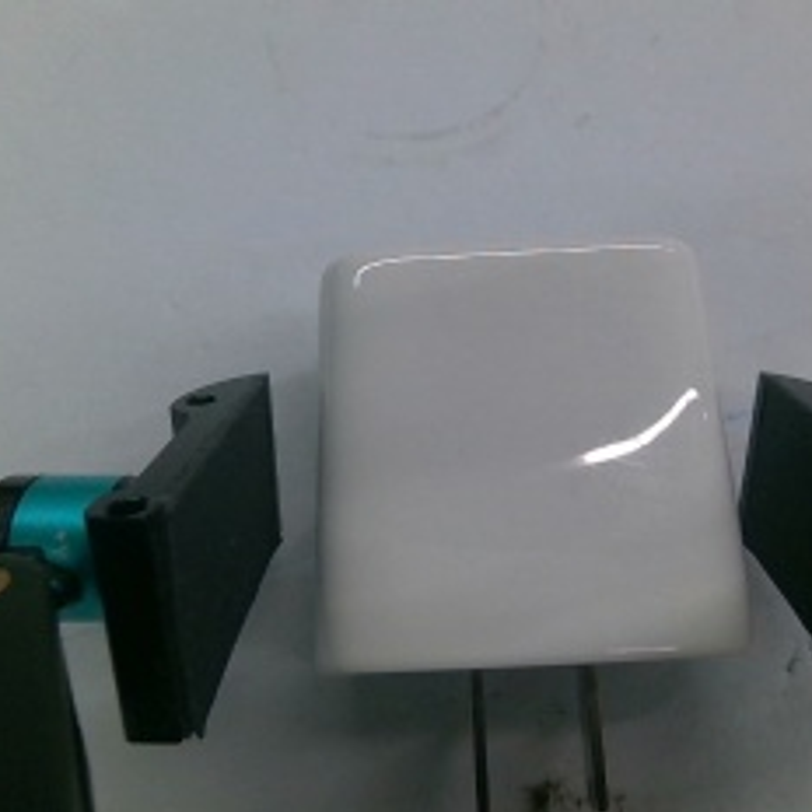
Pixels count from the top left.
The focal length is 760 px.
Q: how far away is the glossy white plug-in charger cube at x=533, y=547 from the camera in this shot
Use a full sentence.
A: The camera is separated from the glossy white plug-in charger cube at x=533, y=547 by 0.081 metres.
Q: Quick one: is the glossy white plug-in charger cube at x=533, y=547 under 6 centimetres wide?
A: Yes.
